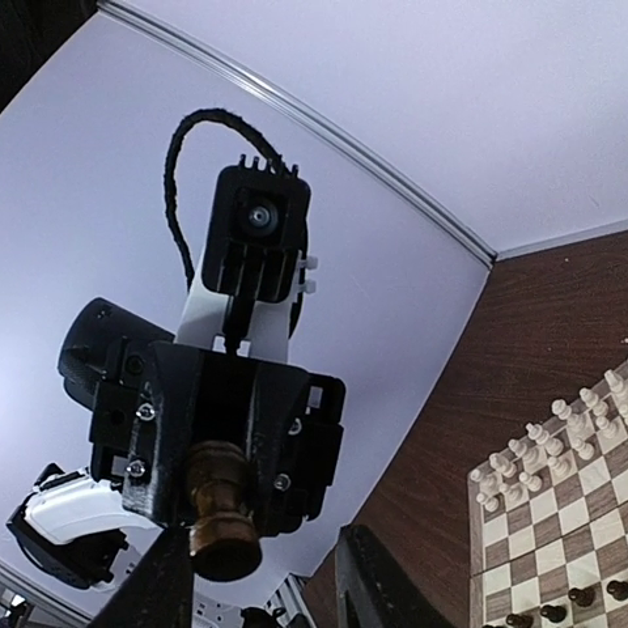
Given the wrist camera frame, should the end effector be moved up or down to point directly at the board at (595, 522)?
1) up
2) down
2
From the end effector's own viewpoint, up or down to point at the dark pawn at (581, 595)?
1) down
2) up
1
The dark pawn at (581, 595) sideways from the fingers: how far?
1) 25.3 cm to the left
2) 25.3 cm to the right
2
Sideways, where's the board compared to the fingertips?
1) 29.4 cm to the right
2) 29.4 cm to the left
1
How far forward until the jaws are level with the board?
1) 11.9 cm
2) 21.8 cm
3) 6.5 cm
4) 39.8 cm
1
